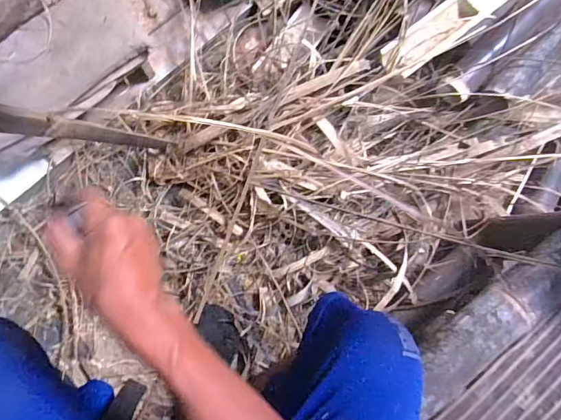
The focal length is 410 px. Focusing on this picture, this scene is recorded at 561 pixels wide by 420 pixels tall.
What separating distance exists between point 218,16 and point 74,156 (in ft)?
1.33

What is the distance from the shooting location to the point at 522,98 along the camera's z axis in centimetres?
80.4

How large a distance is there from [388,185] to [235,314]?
1.311 feet

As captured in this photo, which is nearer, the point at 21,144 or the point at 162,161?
the point at 21,144

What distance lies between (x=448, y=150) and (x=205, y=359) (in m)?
0.66

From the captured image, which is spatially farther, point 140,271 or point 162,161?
point 162,161

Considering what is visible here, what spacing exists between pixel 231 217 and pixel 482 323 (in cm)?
44.4

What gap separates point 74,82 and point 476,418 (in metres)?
0.76

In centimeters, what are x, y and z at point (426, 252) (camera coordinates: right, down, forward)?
(26.9, 7.6, 80.1)

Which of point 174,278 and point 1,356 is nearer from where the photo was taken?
point 1,356

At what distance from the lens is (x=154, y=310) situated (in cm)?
34.7

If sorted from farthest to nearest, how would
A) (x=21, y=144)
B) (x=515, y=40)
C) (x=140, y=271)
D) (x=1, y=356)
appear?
(x=515, y=40) > (x=21, y=144) > (x=1, y=356) > (x=140, y=271)

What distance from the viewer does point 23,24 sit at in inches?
24.12

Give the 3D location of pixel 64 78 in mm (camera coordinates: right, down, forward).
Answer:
(-352, -214, 623)

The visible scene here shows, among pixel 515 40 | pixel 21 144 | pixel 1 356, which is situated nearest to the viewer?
pixel 1 356

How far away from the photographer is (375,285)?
914 mm

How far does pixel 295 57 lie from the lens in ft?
2.41

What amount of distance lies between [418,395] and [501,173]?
1.693 feet

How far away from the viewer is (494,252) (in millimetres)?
619

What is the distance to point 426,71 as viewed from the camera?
2.734ft

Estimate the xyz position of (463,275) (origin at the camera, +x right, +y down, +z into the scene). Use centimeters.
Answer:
(31.3, 11.1, 75.3)

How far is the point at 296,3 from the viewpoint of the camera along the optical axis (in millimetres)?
807

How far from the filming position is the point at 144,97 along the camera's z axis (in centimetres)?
79.5
